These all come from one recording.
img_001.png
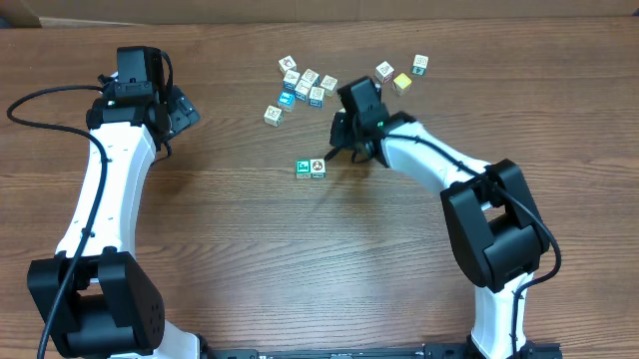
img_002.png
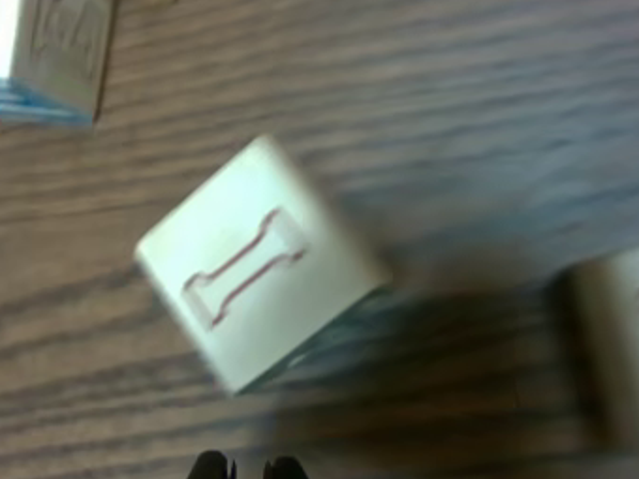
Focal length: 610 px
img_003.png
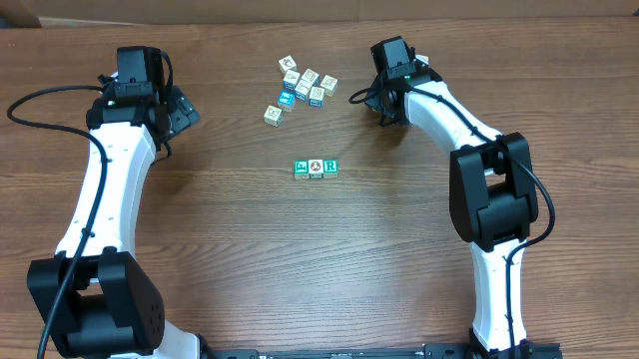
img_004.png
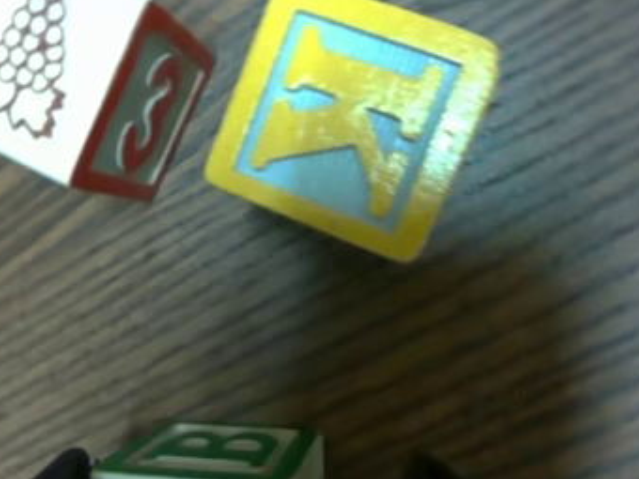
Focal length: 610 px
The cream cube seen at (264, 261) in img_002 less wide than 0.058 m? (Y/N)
Y
